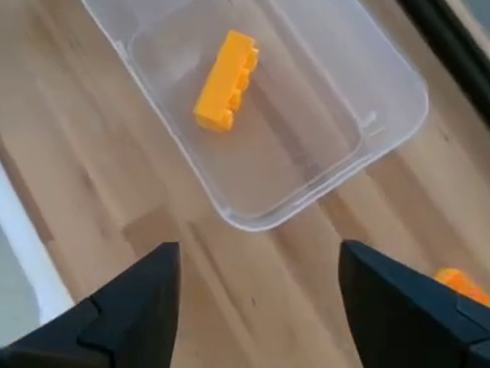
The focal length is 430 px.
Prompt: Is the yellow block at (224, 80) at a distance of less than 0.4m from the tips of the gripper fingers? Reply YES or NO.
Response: YES

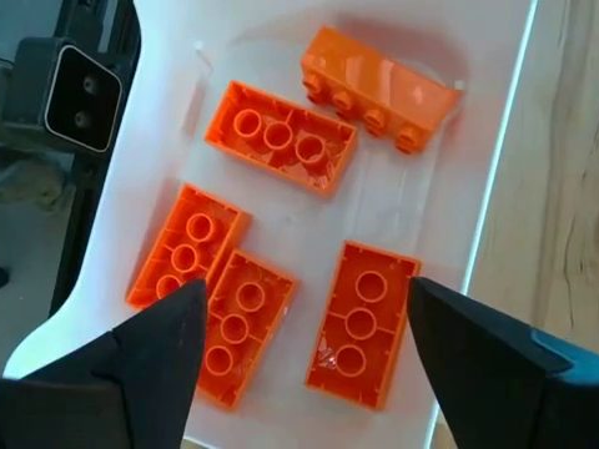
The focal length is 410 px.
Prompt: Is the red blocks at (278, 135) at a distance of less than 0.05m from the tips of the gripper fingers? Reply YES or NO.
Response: NO

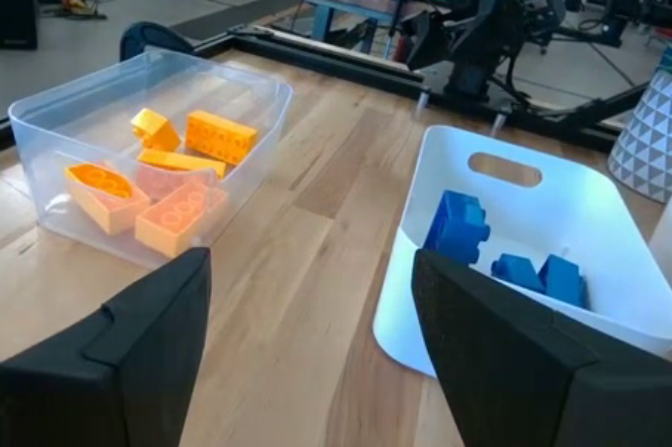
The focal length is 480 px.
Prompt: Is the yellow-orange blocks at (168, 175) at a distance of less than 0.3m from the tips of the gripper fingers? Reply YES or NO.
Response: YES

